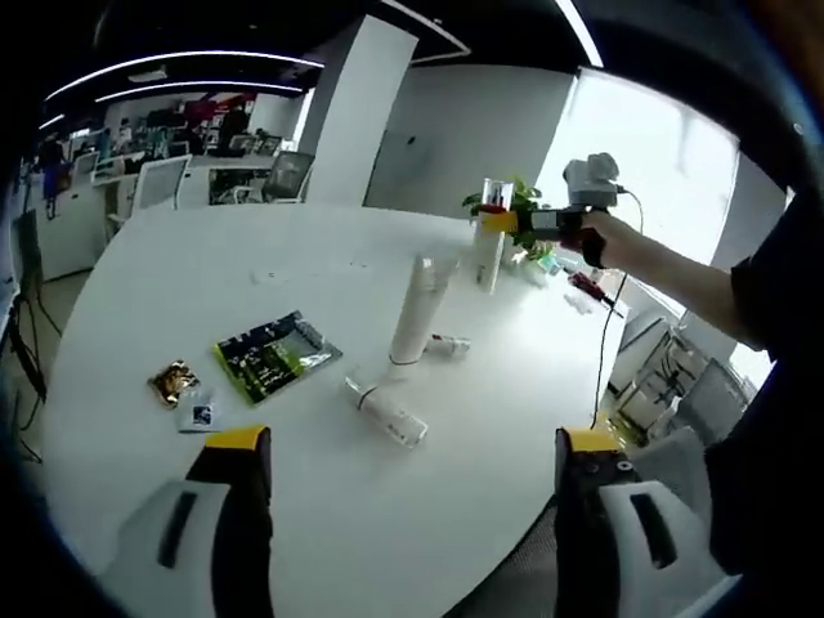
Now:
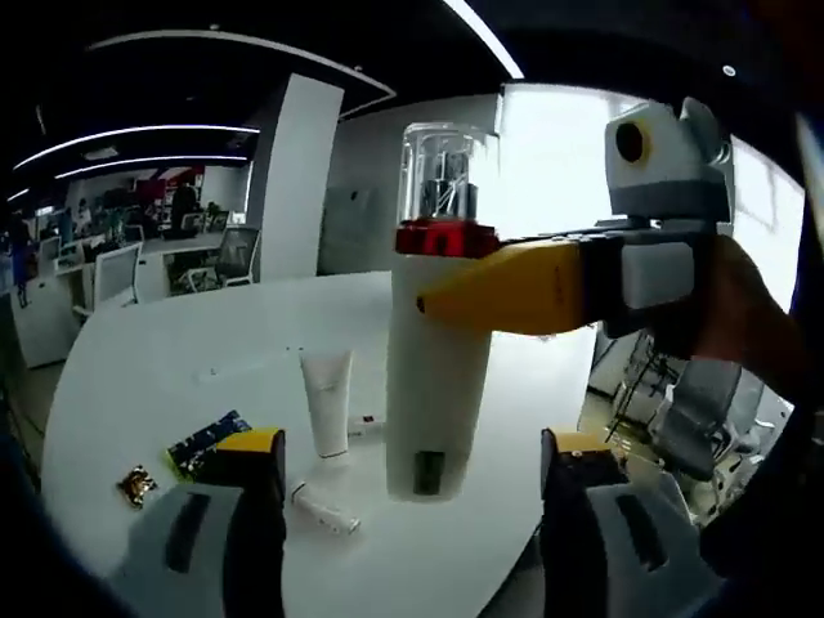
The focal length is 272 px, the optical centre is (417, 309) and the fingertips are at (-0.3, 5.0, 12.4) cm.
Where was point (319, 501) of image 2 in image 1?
[391, 405]
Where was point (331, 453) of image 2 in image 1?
[404, 361]
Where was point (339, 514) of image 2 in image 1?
[409, 421]
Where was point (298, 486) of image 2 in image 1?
[367, 390]
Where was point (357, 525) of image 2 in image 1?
[423, 436]
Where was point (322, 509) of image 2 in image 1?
[394, 413]
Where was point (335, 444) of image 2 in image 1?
[410, 353]
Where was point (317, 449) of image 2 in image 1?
[391, 355]
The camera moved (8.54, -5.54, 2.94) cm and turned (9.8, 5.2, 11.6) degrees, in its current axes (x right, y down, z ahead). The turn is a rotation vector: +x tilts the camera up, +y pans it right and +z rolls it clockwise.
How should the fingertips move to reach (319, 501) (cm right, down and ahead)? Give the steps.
Same point in image 1: (391, 405)
Lens distortion: too large to triangulate
Depth ≈ 25.1 cm
Right of the camera ≈ -11.7 cm
Down from the camera ≈ 23.1 cm
Offset = (right, down, depth) − fingertips = (-11.7, 23.1, 25.1) − (-0.3, 5.0, 12.4) = (-11.4, 18.1, 12.7) cm
Is that point where the fingertips would close? no
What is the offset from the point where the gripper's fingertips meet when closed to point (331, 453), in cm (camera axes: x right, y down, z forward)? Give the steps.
Same point in image 1: (404, 361)
Lens distortion: too large to triangulate
Depth ≈ 30.3 cm
Right of the camera ≈ -11.1 cm
Down from the camera ≈ 18.7 cm
Offset = (right, down, depth) − fingertips = (-11.1, 18.7, 30.3) − (-0.3, 5.0, 12.4) = (-10.8, 13.7, 17.9) cm
Is that point where the fingertips would close? no
